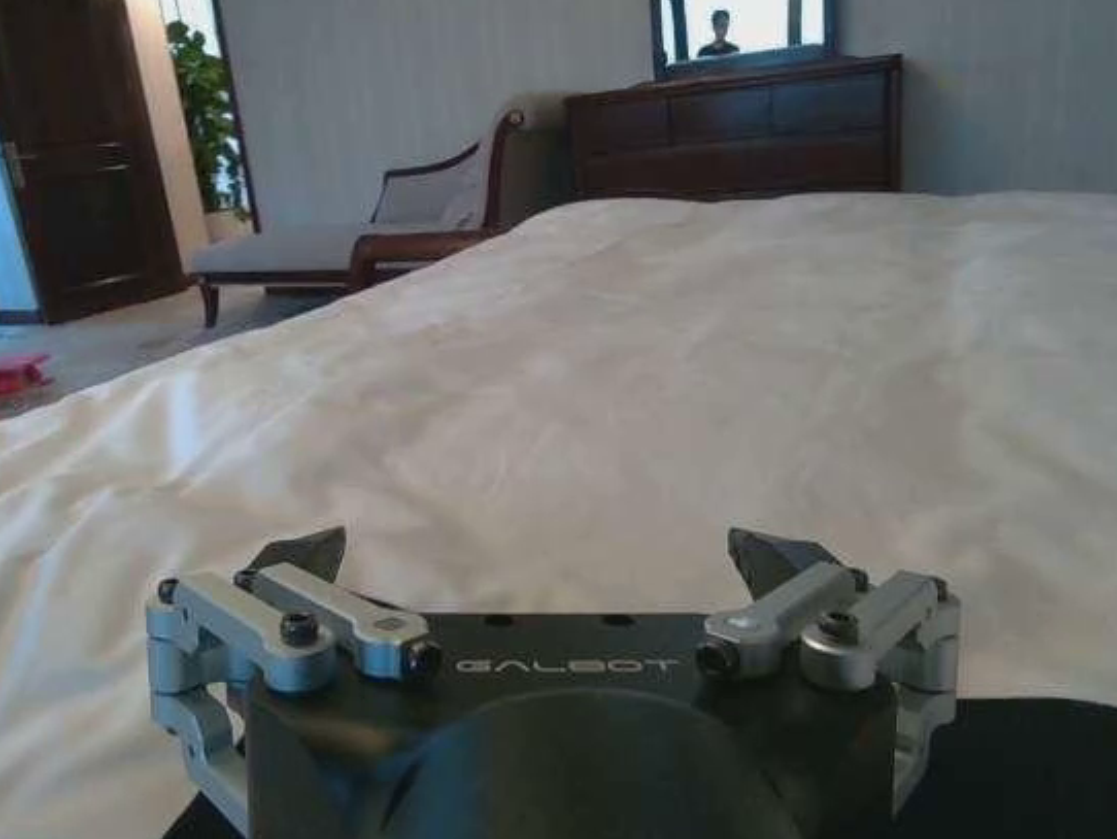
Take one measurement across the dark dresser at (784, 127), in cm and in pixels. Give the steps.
Real size ~ 112.7 cm
Edge pixels: (571, 139), (900, 122)
Size in pixels = sqrt((900 - 571)**2 + (139 - 122)**2) = 329 px
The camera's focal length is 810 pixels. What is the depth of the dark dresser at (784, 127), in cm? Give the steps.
Distance from the camera = focal length * real size / size in pixels = 810 * 112.7 / 329 = 277.5 cm
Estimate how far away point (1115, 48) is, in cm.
263.0
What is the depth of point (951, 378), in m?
0.477
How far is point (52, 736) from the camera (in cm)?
26.6
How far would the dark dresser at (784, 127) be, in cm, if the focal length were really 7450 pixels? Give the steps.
Distance from the camera = focal length * real size / size in pixels = 7450 * 112.7 / 329 = 2552.0 cm
